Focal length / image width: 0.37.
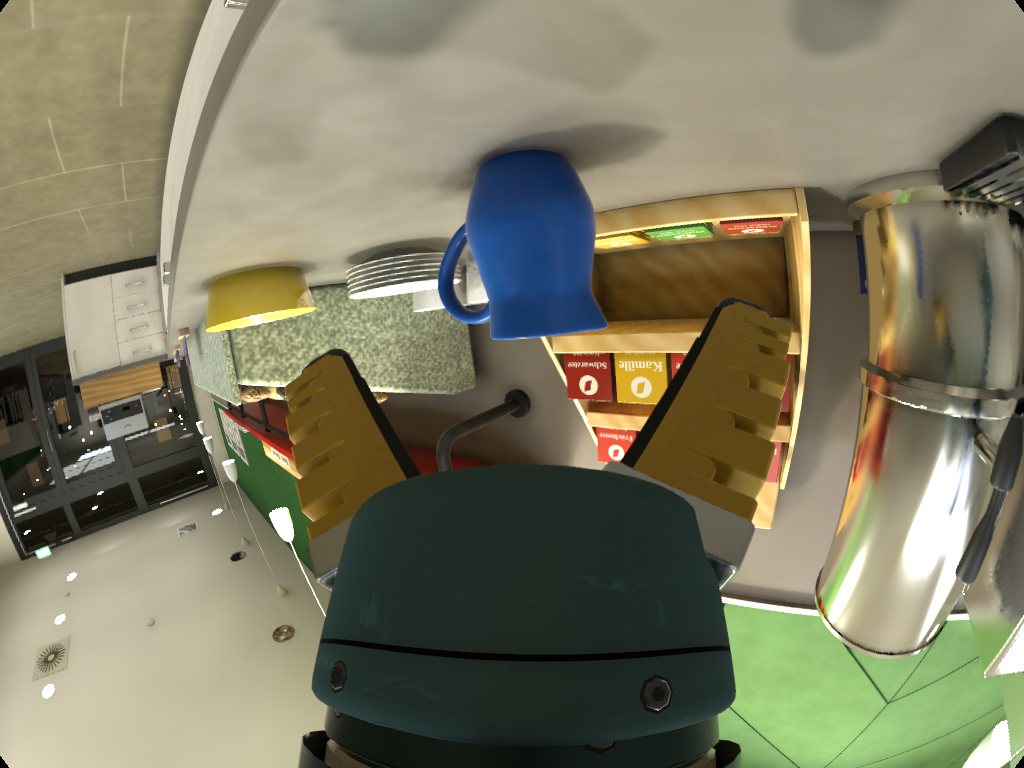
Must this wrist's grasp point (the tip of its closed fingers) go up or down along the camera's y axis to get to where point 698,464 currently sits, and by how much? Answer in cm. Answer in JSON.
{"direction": "down", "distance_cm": 2.2}

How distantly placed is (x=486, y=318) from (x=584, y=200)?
3.66 inches

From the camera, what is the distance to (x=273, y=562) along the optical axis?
9.932 ft

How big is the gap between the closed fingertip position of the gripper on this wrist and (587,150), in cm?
14.0

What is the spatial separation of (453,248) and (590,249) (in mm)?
91

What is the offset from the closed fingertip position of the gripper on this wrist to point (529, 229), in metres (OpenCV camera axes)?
(0.003, -0.067, 0.055)

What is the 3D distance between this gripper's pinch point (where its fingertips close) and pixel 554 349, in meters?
0.391

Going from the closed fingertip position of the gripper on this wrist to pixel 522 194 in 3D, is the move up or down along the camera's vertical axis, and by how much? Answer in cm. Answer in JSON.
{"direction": "up", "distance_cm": 8.4}

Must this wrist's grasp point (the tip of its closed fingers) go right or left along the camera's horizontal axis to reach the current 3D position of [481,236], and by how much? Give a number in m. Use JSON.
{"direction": "left", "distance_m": 0.021}

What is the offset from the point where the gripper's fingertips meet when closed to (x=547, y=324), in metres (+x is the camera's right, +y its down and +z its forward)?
(0.012, -0.022, 0.071)

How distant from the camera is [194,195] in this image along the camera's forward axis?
12.4cm

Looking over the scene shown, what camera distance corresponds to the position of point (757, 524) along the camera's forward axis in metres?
0.535

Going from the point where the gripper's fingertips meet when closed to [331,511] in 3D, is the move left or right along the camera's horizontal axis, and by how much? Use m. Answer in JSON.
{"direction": "left", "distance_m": 0.041}

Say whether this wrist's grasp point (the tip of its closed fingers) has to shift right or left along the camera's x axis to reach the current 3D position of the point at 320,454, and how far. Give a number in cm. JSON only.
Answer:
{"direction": "left", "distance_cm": 5.0}

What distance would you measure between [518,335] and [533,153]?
0.317 ft

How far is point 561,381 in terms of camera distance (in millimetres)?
770

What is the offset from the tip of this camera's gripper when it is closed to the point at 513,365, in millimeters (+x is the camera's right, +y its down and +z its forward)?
(-2, -33, 719)

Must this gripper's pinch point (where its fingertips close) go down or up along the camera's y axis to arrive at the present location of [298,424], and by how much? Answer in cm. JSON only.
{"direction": "down", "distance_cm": 1.8}

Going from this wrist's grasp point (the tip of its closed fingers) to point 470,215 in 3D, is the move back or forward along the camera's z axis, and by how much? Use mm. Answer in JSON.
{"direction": "forward", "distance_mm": 71}

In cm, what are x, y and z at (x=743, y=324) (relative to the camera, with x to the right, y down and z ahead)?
(6.0, -1.5, 8.6)
